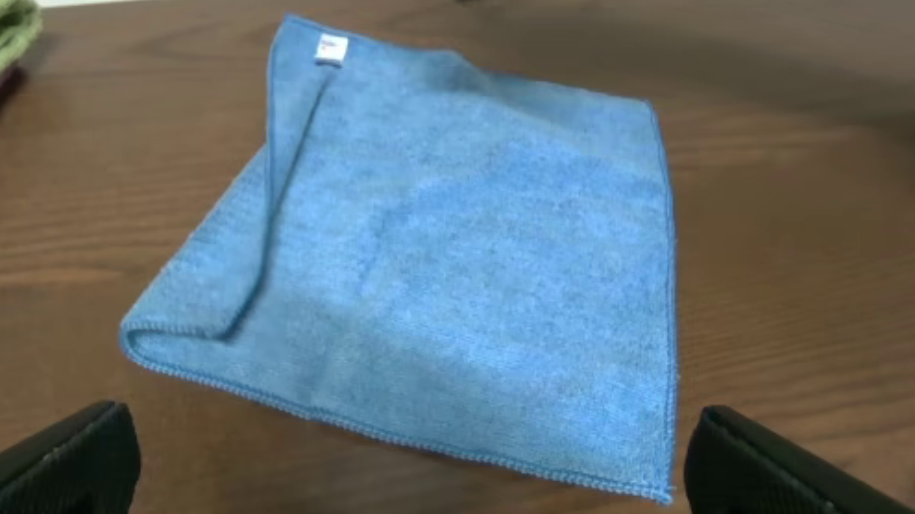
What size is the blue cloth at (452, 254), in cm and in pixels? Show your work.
Physical span: about 24.9 cm
Opposite edges: (221, 201), (673, 305)
Apparent span = sqrt((673 - 221)^2 + (305 - 201)^2) = 464 px
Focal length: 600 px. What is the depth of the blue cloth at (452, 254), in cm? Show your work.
Distance = focal length * physical span / apparent span = 600 * 24.9 / 464 = 32.2 cm
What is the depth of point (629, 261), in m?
0.322
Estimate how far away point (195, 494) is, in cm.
22.6
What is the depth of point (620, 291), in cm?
30.7
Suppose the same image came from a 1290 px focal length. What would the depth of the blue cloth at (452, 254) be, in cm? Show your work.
Distance = focal length * physical span / apparent span = 1290 * 24.9 / 464 = 69.2 cm
